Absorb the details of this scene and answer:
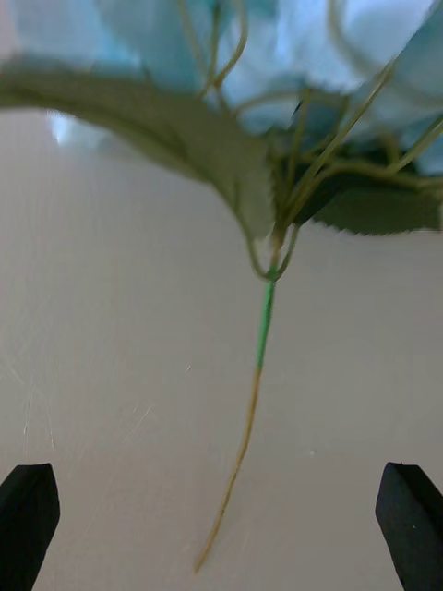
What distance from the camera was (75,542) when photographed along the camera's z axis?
175mm

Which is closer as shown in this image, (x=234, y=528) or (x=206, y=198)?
(x=206, y=198)

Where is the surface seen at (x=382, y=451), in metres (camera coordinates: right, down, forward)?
(0.090, 0.086, 0.198)

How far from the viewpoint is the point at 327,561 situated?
20.3cm

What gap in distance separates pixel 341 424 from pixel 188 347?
0.303 ft

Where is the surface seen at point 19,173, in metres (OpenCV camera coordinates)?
(-0.082, -0.050, 0.147)

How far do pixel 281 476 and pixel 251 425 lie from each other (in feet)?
0.116

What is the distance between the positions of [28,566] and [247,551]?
14.2 centimetres

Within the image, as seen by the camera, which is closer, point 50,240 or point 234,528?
point 50,240

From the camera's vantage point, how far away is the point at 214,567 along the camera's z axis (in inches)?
7.52

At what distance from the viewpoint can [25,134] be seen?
0.477ft

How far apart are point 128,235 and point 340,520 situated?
0.190m

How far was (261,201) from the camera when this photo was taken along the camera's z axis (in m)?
0.162

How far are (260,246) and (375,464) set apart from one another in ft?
0.451

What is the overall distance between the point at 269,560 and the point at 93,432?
0.122 m

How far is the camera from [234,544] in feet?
0.626

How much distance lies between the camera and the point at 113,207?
0.510 ft

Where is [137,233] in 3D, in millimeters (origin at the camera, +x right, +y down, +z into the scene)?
(-36, -27, 159)

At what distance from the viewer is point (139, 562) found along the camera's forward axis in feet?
0.601

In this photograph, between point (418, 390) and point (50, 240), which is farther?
point (418, 390)

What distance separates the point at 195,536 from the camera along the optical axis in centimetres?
18.6
